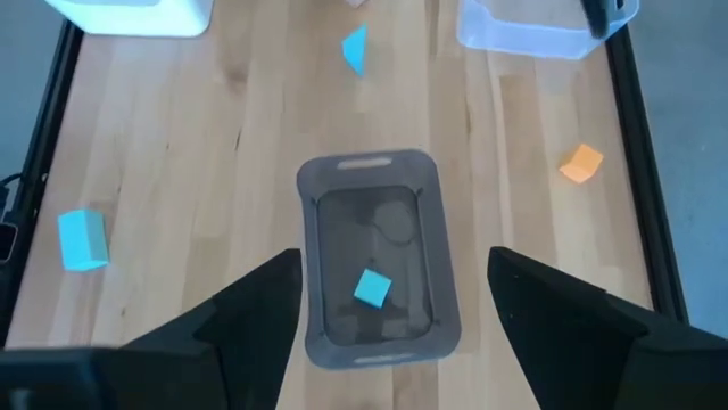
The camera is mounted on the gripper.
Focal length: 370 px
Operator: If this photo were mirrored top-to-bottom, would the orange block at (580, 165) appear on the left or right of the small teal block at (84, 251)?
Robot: right
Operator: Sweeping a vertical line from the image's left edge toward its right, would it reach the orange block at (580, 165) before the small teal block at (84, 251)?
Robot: no
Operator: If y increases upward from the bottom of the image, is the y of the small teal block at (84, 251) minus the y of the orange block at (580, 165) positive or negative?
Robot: negative
